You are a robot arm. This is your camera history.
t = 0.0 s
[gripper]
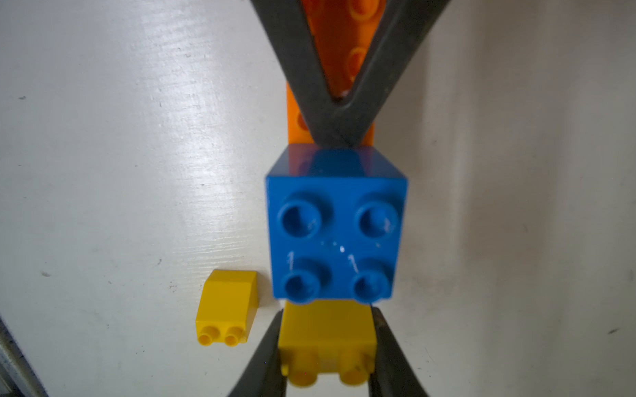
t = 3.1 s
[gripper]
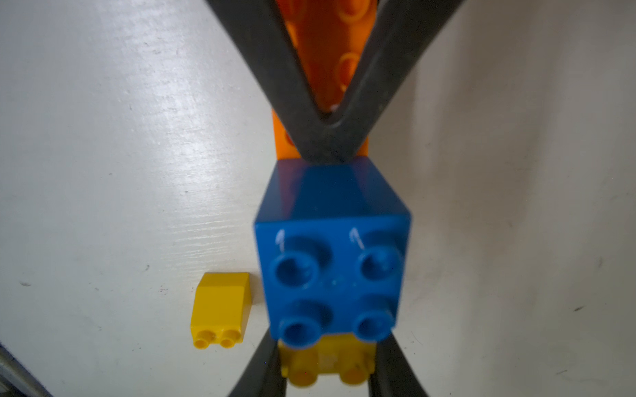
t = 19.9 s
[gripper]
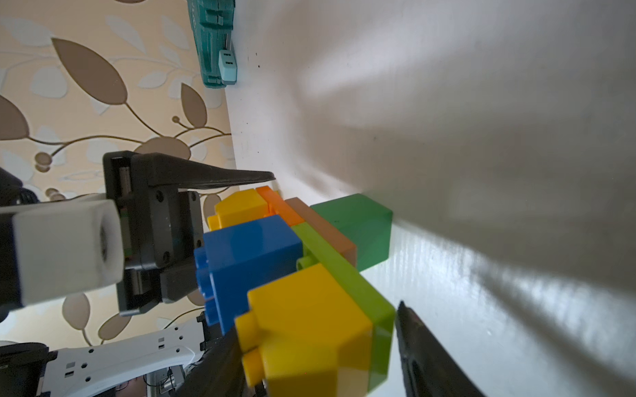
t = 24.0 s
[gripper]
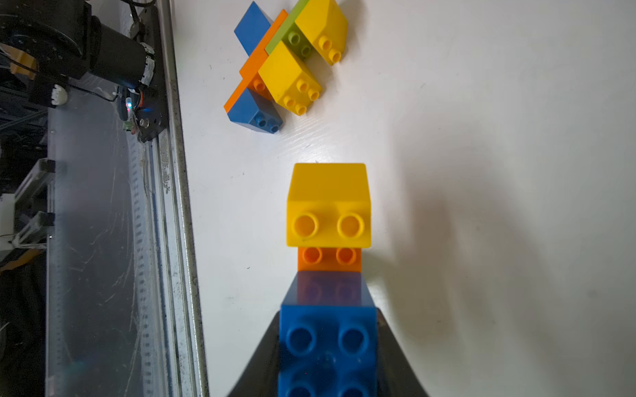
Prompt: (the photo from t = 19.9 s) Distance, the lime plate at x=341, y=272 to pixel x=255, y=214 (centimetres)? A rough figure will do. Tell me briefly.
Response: 6 centimeters

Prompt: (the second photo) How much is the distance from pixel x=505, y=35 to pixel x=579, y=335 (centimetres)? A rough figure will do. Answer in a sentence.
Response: It comes to 33 centimeters.

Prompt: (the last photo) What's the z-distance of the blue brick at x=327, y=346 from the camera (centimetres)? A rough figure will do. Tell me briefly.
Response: 7 centimeters, roughly.

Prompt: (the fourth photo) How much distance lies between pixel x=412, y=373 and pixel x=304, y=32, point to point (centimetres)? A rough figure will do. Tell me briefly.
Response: Approximately 20 centimeters.

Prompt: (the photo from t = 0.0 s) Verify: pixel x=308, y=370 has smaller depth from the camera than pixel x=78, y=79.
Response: yes

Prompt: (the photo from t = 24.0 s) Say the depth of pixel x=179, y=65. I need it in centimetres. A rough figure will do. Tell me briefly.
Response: Maybe 30 centimeters.

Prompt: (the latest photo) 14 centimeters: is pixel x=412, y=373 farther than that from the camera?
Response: no

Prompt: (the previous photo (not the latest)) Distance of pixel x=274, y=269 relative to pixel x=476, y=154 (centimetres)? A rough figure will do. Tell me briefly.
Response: Estimated: 9 centimeters.

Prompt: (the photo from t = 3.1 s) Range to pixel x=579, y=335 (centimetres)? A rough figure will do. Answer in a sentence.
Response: Its depth is about 26 centimeters.

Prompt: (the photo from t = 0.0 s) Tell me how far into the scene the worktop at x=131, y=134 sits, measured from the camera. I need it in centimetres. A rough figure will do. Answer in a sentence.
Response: It's 14 centimeters away.

